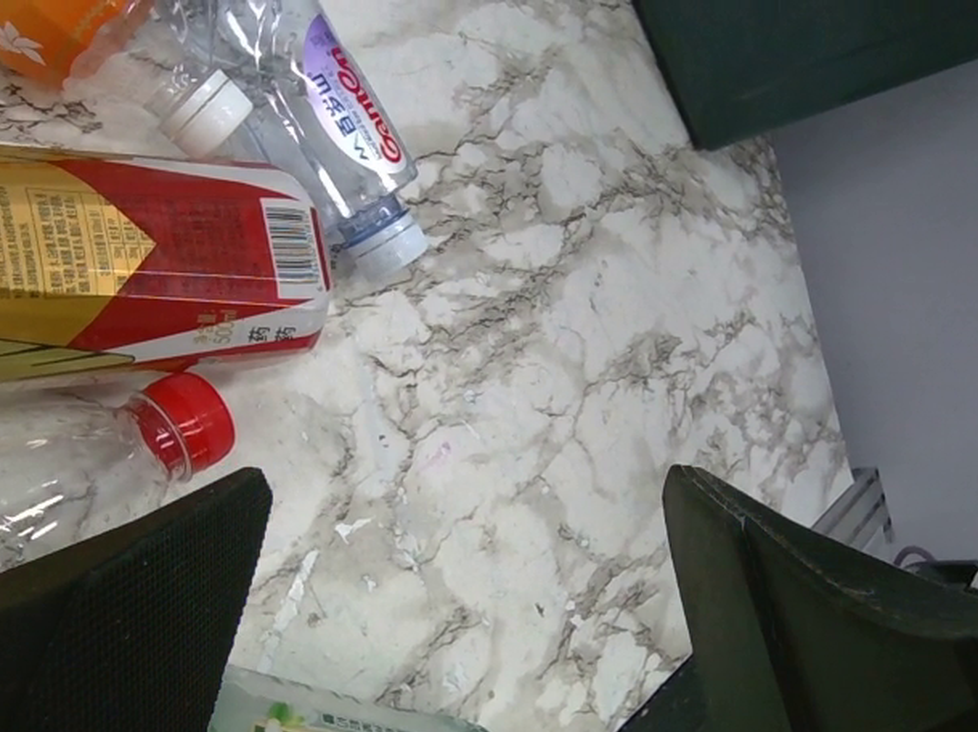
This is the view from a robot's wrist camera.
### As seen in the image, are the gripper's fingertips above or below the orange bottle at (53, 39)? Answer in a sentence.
In the image, the gripper's fingertips are below the orange bottle at (53, 39).

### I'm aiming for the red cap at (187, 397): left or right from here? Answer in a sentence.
For the red cap at (187, 397), it's left.

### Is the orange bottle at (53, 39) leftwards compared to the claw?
yes

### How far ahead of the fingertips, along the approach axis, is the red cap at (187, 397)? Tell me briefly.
The red cap at (187, 397): 0.056 m.

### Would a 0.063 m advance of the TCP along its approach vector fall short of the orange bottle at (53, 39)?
yes

